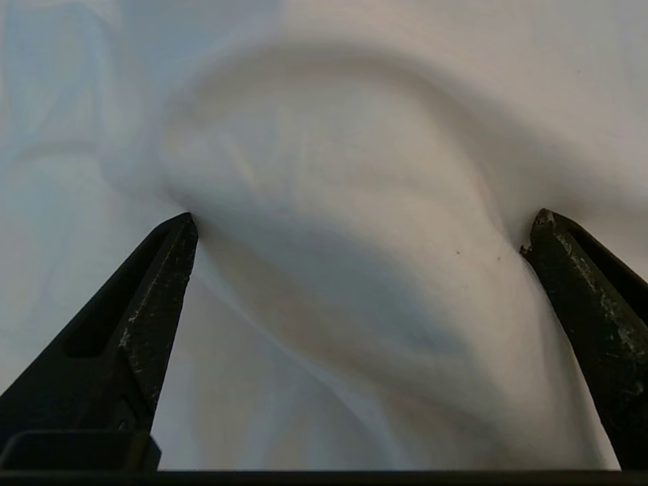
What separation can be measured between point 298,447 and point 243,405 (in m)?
0.03

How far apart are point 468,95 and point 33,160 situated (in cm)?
21.8

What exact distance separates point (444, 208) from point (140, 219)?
15.0 cm

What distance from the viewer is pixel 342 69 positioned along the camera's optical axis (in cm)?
11.0

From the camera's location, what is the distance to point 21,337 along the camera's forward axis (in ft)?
0.67

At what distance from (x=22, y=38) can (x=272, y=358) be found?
0.749 ft

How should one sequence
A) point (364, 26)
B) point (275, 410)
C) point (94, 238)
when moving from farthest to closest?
point (94, 238)
point (275, 410)
point (364, 26)

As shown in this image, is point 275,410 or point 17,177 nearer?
point 275,410

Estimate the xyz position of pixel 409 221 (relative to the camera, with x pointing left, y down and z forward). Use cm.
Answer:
(-2.0, -0.5, 10.0)

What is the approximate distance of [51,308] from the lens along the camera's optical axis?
0.20m

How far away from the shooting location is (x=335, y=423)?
6.16 inches

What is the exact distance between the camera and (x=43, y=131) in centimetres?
22.8

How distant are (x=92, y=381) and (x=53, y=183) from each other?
0.605 ft

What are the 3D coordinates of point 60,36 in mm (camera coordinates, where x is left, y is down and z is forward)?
(142, -112, 237)

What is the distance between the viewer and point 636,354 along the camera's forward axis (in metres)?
0.08

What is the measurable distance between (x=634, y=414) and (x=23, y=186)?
0.26m

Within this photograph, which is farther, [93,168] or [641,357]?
[93,168]

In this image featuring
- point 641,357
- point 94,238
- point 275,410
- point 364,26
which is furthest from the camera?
point 94,238

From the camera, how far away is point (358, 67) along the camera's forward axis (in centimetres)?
10.9

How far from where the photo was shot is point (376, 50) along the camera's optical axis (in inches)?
4.25

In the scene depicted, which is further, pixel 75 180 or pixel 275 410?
pixel 75 180

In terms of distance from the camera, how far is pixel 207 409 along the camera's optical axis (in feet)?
0.56

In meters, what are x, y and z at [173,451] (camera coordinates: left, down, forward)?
(0.060, 0.083, 0.174)
